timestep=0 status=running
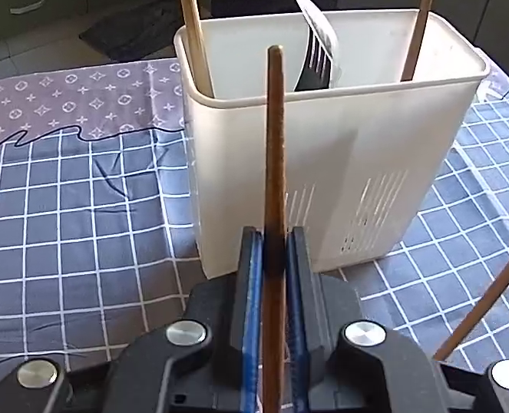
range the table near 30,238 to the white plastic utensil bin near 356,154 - 0.233m.
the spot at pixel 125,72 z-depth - 0.435m.
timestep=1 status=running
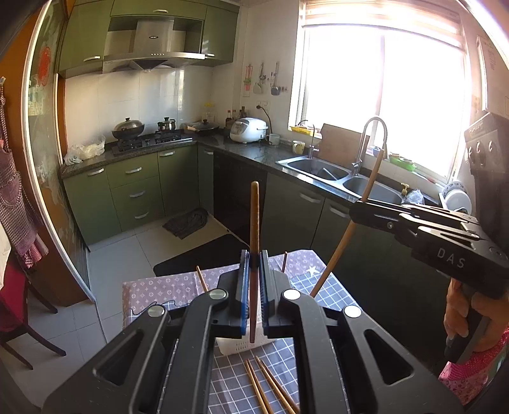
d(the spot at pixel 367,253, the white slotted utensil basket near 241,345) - 0.773m.
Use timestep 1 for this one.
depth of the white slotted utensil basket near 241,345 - 0.309m.
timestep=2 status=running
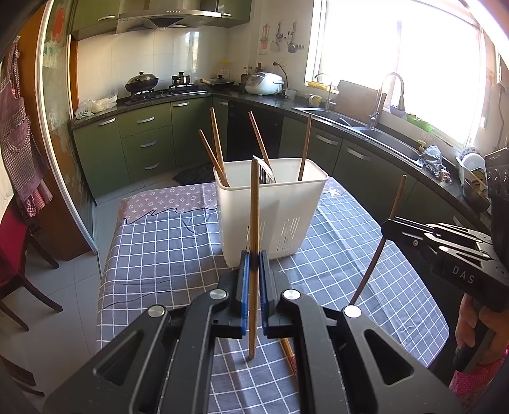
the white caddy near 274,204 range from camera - 0.239m.
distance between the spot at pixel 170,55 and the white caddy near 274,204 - 2.202m.
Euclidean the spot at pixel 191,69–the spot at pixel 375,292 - 2.388m.
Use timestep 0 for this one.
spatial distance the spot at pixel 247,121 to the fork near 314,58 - 0.066m.
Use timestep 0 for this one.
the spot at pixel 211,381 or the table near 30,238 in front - The spot at pixel 211,381.
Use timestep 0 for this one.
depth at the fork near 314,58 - 0.223m.
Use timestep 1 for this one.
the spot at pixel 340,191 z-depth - 0.901m.
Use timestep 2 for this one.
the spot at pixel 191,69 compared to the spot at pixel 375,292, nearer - The spot at pixel 375,292.
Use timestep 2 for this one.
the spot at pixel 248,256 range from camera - 0.116m.
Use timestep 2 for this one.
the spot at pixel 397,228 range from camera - 0.142m.
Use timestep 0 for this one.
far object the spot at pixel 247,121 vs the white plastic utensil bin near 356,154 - The white plastic utensil bin near 356,154.
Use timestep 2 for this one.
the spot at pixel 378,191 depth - 0.772m.
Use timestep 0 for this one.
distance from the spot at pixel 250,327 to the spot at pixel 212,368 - 0.011m.
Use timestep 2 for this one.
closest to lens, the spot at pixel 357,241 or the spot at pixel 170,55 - The spot at pixel 357,241.
